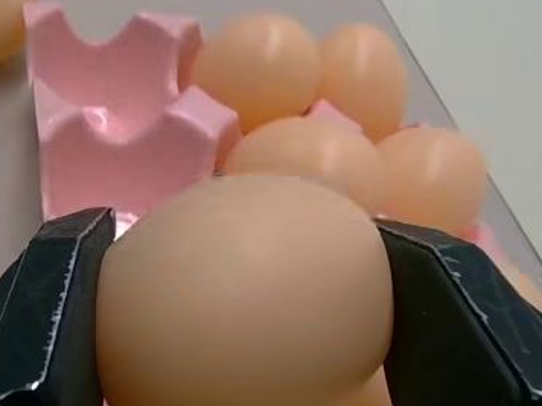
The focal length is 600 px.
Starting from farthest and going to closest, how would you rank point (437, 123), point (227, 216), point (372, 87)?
point (437, 123) > point (372, 87) > point (227, 216)

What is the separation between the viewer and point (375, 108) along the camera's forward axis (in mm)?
209

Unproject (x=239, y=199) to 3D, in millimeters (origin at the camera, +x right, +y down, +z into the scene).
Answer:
(-5, 0, 85)

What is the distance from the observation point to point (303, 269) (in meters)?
0.080

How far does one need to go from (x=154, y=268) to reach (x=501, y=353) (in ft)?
0.137

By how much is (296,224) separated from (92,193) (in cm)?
9.8

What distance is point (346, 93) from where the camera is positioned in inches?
8.12

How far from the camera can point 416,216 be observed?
186 millimetres

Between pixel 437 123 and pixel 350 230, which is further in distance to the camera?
pixel 437 123

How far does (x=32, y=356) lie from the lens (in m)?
0.060

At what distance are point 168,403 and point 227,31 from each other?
0.141 m

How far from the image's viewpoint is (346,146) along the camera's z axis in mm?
166

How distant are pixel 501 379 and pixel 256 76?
0.136 meters

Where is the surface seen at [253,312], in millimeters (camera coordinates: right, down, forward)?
(-2, 14, 76)

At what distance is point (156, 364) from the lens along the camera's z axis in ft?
0.248

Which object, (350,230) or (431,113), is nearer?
(350,230)

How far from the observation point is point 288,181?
0.092 m

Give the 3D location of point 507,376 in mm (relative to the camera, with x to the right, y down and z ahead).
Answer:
(24, 18, 65)

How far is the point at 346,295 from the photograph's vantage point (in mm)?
82

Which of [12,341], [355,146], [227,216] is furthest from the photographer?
[355,146]

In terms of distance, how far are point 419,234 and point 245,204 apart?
0.026m

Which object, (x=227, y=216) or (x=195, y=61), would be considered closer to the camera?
(x=227, y=216)
